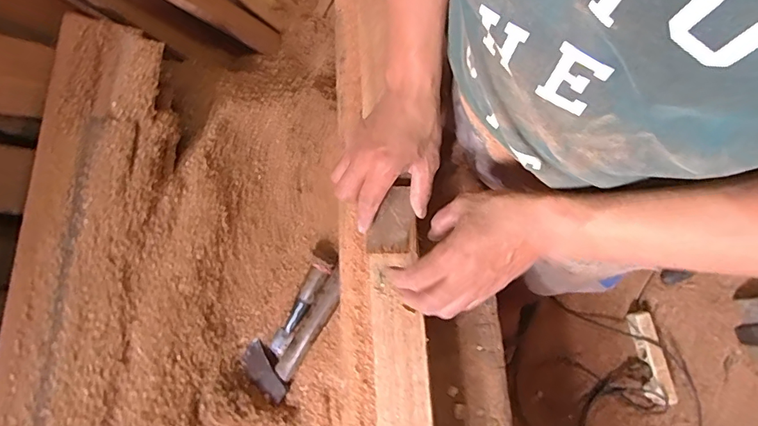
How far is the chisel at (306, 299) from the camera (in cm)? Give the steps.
Edge pixels: (331, 243), (278, 357)
Real size: about 22.3 cm
Size in the image = sqrt((331 - 278)^2 + (357 - 243)^2) = 126 px
Focal length: about 460 px
Depth = focal length * real size / size in the image = 460 * 22.3 / 126 = 81.4 cm
